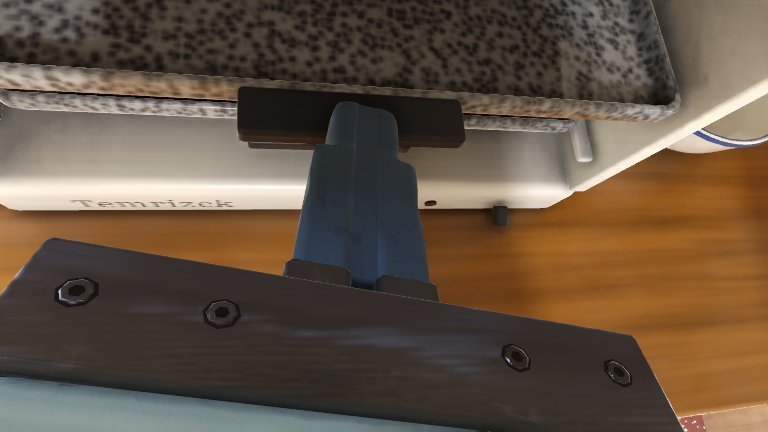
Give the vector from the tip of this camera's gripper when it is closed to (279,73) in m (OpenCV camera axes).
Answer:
(-0.029, -0.027, 0.011)

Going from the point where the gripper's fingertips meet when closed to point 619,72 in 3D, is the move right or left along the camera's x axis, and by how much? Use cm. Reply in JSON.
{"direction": "right", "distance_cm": 11.6}

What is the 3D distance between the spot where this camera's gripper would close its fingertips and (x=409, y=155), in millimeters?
122

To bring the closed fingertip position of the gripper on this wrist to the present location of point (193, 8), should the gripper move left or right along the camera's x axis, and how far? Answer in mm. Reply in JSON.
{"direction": "left", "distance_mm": 60}

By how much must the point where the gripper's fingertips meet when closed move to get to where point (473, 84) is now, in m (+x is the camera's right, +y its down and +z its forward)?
(0.045, -0.028, 0.030)

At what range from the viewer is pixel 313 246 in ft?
0.29

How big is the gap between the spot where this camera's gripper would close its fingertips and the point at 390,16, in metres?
0.07

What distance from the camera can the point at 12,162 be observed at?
0.713ft

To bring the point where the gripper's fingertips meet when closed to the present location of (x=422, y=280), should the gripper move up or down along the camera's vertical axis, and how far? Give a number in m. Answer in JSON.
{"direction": "down", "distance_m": 0.038}

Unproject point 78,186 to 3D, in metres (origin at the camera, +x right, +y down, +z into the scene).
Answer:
(-0.153, -0.015, 0.223)

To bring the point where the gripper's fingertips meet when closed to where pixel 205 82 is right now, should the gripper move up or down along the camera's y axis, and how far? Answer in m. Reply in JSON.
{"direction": "up", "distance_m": 0.018}

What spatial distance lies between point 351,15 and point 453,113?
0.191 feet

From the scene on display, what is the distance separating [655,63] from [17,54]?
9.79 inches

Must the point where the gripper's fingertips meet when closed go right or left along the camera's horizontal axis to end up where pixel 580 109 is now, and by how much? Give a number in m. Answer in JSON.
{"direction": "right", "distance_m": 0.089}

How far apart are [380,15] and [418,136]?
0.06 m

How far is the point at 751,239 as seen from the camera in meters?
0.37

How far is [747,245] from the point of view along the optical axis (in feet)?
1.20

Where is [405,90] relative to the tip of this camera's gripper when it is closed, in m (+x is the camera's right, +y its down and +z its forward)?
(0.017, -0.020, 0.010)

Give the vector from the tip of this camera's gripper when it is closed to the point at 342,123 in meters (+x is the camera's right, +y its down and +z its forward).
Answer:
(-0.003, -0.002, -0.023)

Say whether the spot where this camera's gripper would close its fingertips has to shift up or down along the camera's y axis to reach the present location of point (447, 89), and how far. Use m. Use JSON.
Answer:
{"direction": "up", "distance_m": 0.025}
